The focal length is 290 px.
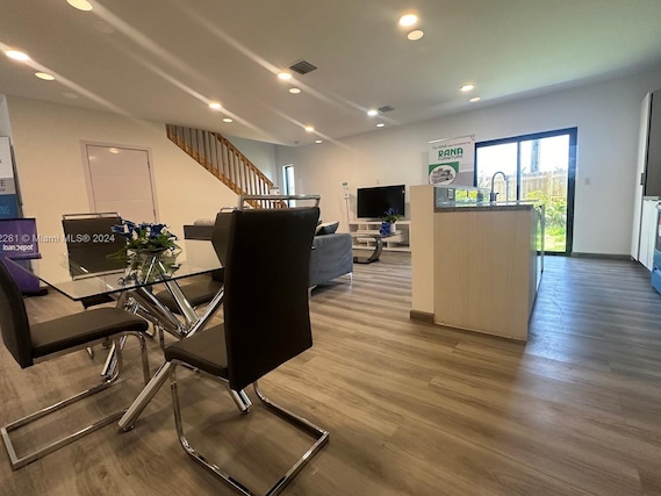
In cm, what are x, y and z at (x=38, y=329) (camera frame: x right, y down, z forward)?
(-142, 40, 149)

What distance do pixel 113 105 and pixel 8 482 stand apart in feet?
15.8

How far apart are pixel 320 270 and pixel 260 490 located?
2.34 metres

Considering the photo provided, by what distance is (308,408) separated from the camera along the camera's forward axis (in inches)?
61.2

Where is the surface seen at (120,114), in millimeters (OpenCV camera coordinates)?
(-3458, -2210, 4871)

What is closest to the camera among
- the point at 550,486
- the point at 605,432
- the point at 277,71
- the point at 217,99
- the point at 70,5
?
the point at 550,486

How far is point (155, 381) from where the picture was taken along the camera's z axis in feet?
4.76

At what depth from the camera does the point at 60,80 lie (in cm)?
350

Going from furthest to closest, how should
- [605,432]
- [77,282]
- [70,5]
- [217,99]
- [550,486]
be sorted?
[217,99] → [70,5] → [77,282] → [605,432] → [550,486]

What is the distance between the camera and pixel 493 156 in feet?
17.4

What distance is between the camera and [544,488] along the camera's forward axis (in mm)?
1050

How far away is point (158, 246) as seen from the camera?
1846mm

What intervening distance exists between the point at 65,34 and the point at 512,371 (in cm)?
435

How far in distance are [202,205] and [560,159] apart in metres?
6.53

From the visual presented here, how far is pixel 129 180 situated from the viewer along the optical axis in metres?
5.05

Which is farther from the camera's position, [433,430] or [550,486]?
[433,430]

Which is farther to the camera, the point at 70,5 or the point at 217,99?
the point at 217,99

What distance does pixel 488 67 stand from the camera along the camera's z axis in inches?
135

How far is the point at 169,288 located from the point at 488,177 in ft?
18.4

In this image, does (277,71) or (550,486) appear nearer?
(550,486)

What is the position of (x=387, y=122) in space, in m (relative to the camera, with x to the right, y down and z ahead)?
(1.16, -2.55, 5.84)

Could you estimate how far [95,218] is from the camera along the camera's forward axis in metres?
2.57

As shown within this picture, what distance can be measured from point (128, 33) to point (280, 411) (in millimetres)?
3291
